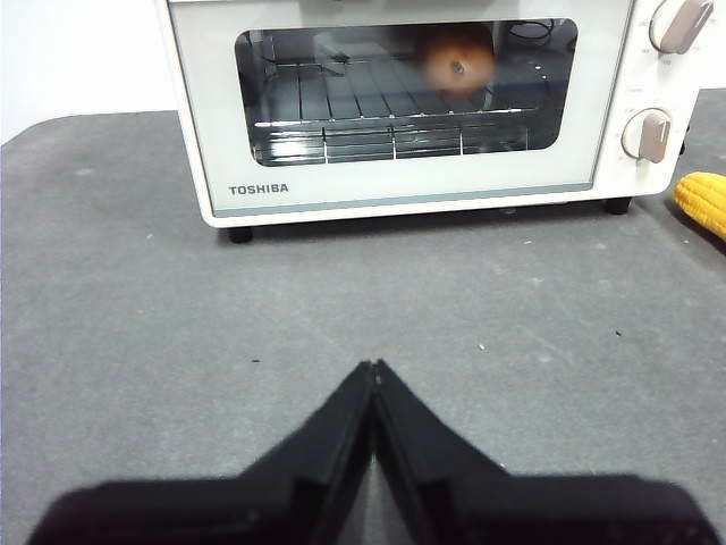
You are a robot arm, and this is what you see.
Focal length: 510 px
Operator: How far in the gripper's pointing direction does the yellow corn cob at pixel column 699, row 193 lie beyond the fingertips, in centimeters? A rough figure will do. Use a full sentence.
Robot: Moving straight along its axis, the tool tip reaches the level of the yellow corn cob at pixel column 699, row 193 after 30 centimeters.
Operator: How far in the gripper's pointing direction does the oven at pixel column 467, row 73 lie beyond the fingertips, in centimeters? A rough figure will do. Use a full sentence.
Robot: Moving straight along its axis, the tool tip reaches the level of the oven at pixel column 467, row 73 after 27 centimeters.
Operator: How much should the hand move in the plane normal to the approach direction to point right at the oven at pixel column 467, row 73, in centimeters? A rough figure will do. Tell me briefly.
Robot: You'd move 6 centimeters to the right and 8 centimeters up.
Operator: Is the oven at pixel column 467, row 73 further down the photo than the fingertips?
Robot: No.
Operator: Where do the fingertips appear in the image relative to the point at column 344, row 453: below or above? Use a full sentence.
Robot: In the image, the fingertips are above the point at column 344, row 453.
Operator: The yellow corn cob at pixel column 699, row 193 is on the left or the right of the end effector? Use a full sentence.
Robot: To grasp the yellow corn cob at pixel column 699, row 193, the jaws have to slide right.
